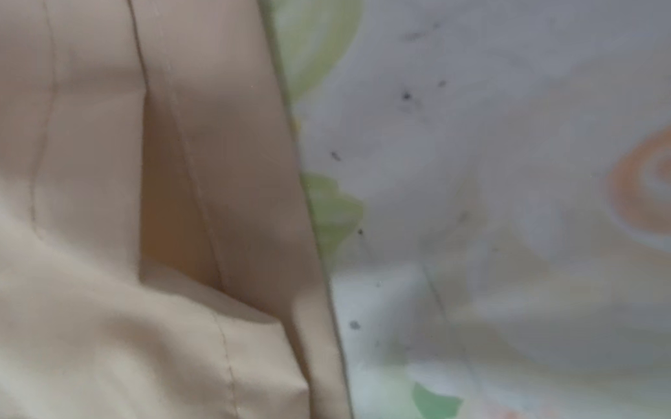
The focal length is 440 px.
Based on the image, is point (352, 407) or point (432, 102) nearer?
point (432, 102)

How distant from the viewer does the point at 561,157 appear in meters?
0.09

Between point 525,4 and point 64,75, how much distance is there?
0.10 meters

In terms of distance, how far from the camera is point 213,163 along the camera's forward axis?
0.10m

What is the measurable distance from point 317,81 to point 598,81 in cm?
4.8

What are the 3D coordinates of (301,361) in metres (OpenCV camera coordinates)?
(-0.010, 0.038, 0.118)

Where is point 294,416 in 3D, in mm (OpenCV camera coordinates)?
(-12, 54, 121)

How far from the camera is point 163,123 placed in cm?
9.9

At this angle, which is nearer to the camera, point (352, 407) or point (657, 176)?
point (657, 176)

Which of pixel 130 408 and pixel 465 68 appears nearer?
pixel 465 68

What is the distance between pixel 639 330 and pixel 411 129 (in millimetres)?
59

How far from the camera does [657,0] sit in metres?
0.08

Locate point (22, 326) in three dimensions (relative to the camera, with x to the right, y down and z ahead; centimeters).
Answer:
(-9.1, 3.2, 11.0)

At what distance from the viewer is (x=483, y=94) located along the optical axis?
0.298 ft

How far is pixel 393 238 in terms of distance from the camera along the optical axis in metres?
0.10

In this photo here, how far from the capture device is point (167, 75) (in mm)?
95

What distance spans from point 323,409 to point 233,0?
0.332 feet

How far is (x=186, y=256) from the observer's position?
109 millimetres

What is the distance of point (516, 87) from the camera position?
0.09 meters
